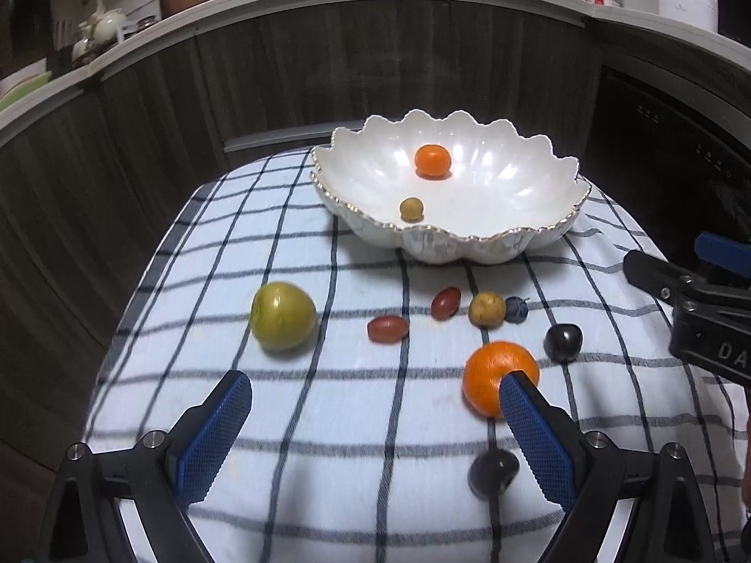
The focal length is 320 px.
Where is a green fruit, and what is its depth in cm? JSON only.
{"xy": [283, 315], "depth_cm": 20.0}
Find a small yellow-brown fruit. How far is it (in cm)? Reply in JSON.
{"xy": [411, 208], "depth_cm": 30.2}
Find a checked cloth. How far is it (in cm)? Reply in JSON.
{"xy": [326, 450], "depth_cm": 17.1}
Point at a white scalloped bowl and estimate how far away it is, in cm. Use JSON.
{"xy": [529, 190], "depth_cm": 32.8}
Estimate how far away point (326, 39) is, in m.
0.548
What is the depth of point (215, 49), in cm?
52.6
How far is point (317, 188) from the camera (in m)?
0.259
